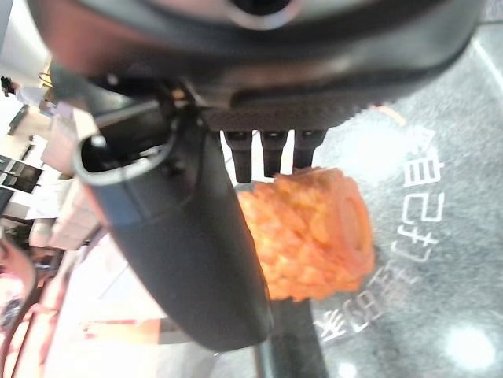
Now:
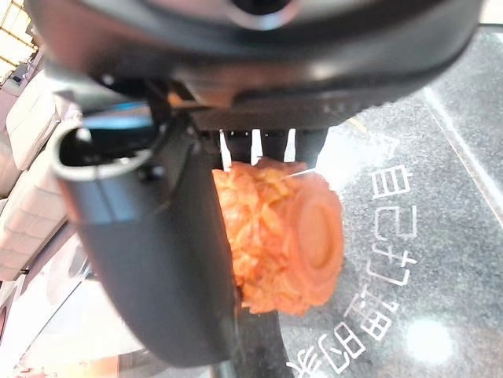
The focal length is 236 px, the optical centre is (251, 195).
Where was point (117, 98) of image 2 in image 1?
moved
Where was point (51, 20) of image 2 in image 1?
on the gripper
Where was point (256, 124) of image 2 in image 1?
on the gripper
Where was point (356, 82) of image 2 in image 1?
on the gripper
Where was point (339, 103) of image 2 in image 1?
on the gripper
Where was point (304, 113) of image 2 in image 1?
on the gripper
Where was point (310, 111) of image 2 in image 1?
on the gripper
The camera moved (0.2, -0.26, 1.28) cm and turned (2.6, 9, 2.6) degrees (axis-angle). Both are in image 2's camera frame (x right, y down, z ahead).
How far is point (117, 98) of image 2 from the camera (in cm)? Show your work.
Same point in image 1: it moved, so can't triangulate
Estimated depth ≈ 4.5 cm
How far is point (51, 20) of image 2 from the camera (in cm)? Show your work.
Same point in image 1: it moves with the camera, so can't triangulate
Estimated depth ≈ 3.6 cm
